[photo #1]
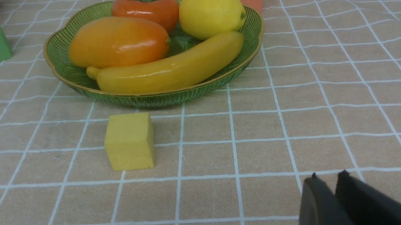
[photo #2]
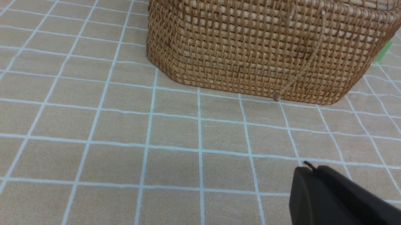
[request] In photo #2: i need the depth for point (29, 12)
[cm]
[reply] 38.0
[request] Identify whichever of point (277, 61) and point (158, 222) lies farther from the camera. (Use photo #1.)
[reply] point (277, 61)
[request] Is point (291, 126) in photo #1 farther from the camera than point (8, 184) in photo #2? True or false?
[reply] true
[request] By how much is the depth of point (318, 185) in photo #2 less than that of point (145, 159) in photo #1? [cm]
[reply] 18.0
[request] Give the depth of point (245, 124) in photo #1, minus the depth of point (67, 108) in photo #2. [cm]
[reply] 4.6
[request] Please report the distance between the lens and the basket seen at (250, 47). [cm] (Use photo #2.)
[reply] 27.9
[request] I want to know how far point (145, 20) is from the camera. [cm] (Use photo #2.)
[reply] 42.6
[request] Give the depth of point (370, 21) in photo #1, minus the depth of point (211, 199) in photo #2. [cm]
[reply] 22.6
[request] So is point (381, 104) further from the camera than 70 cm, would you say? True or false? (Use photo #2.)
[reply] false
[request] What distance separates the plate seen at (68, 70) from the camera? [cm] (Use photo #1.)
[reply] 36.0
